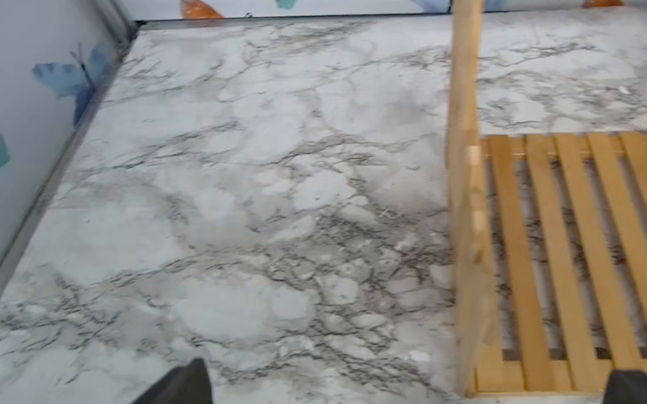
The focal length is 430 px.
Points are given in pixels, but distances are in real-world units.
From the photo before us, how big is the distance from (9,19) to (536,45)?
59.4 cm

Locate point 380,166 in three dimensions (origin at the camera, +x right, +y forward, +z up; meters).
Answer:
(0.059, 0.415, 0.033)

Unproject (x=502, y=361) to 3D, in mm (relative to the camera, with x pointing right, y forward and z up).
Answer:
(126, 292, -103)

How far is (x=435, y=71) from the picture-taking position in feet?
1.529

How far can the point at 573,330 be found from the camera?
28.9cm

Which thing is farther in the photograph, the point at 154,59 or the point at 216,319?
the point at 154,59

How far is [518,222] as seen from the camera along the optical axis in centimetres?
34.1

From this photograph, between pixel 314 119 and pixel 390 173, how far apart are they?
0.108 metres

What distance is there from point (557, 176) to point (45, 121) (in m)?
0.580

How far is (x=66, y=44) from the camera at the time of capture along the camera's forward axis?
0.582 m

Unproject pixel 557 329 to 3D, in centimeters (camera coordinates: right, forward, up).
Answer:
(17.6, 30.4, -9.0)

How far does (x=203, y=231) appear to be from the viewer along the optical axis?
16.58 inches

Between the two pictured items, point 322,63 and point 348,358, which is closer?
point 348,358

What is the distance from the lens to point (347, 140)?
0.440 metres

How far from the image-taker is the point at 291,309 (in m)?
0.367

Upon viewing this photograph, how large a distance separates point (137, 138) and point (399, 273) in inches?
12.48

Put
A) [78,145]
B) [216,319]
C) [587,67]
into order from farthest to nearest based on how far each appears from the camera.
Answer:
[78,145]
[587,67]
[216,319]

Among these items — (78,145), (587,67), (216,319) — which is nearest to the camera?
(216,319)

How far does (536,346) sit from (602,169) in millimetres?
167

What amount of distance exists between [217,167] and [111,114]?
0.159m

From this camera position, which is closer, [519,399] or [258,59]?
[519,399]

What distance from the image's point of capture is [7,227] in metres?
0.534

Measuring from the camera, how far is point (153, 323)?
1.280 ft
